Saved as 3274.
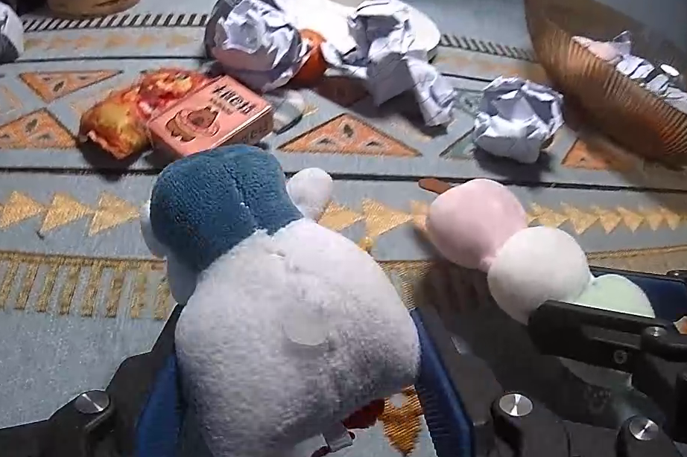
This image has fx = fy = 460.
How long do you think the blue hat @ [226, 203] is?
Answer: around 3.5 cm
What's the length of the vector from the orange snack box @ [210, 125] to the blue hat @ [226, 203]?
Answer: around 13.7 cm
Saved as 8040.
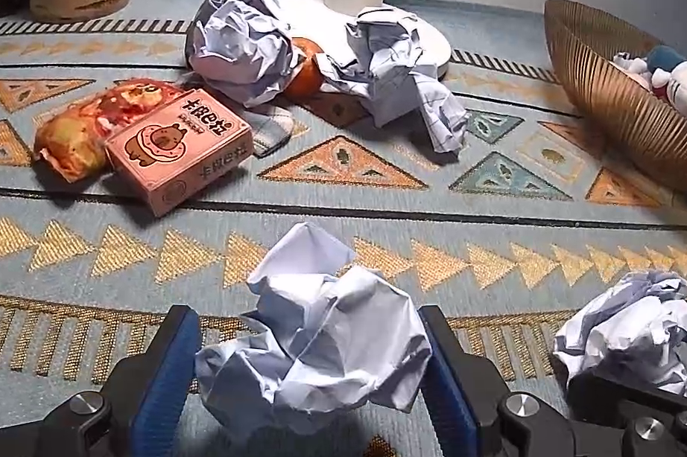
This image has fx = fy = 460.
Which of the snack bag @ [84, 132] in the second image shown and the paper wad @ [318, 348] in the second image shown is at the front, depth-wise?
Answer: the paper wad
